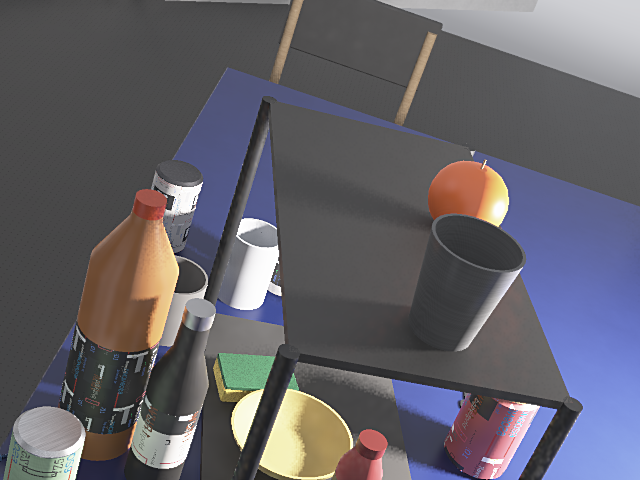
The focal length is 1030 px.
The z-distance from the camera to the cup at (460, 283) is 84 centimeters.
The z-distance from the camera to the mug at (250, 265) is 137 centimeters.
The z-distance from the camera to the bowl at (296, 436) is 121 centimeters.
The z-distance from the camera to the can at (180, 198) is 141 centimeters.
